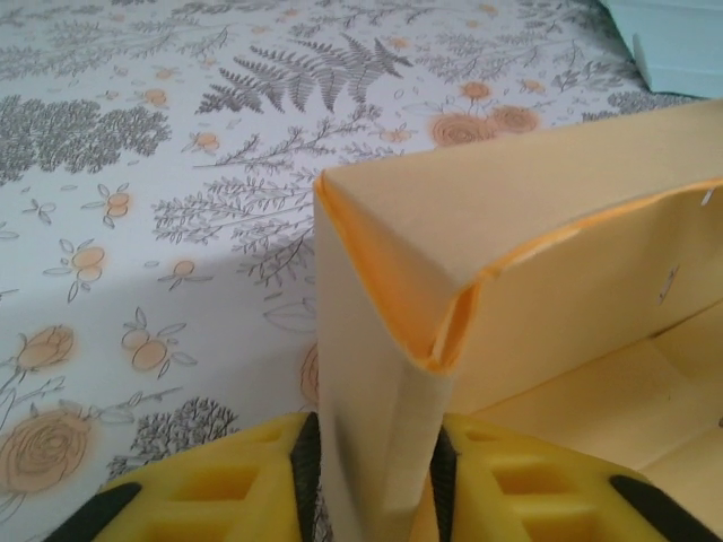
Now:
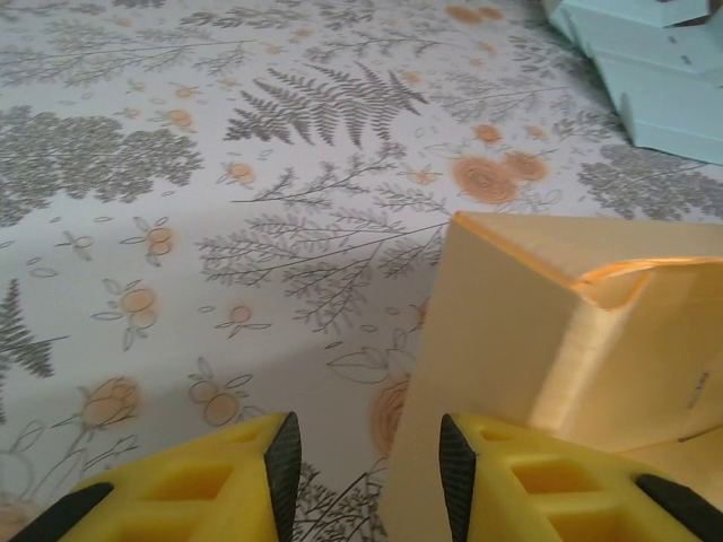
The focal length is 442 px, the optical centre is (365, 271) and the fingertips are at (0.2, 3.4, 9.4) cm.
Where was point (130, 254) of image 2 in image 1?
[88, 217]
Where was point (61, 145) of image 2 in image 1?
[42, 126]
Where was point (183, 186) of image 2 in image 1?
[149, 156]
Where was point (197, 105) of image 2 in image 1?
[174, 84]
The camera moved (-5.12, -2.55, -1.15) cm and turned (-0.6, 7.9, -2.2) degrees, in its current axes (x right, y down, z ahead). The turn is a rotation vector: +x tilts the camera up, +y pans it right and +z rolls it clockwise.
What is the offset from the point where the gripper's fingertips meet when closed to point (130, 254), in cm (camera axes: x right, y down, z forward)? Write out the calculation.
In image 1: (88, 217)
Lens distortion: small
Without the rotation = (88, 217) rotated by (0.6, -7.9, 2.2) degrees = (-3, 193)
Parallax in x = -3 - 130 = -133 px
Pixels from centre = -3 - 365 = -368 px
Depth = (focal length * move right - pixels from centre * move ahead) / parallax = (442 * (-5.12) - (-368) * (-1.15)) / (-133) = (-2263.04 - 423.2) / (-133) = -2686.24 / (-133) = 20.2 cm
Right of the camera = (x - centre x) * depth / focal length = (130 - 365) * 20.2 / 442 = -10.7 cm
Down from the camera = (y - centre y) * depth / focal length = (254 - 271) * 20.2 / 442 = -0.8 cm
Offset = (right, down, depth) - fingertips = (-10.7, -0.8, 20.2) - (0.2, 3.4, 9.4) = (-10.9, -4.2, 10.8) cm
Between the fingers? no
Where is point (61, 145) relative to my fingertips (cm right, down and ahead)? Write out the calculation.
In image 1: (42, 126)
Lens distortion: small
Without the rotation = (42, 126) rotated by (0.6, -7.9, 2.2) degrees = (-57, 88)
Parallax in x = -57 - 61 = -118 px
Pixels from centre = -57 - 365 = -422 px
Depth = (focal length * move right - pixels from centre * move ahead) / parallax = (442 * (-5.12) - (-422) * (-1.15)) / (-118) = (-2263.04 - 485.3) / (-118) = -2748.34 / (-118) = 23.3 cm
Right of the camera ≈ -16.3 cm
Down from the camera ≈ -6.7 cm
Offset = (right, down, depth) - fingertips = (-16.3, -6.7, 23.3) - (0.2, 3.4, 9.4) = (-16.5, -10.1, 13.9) cm
Between the fingers? no
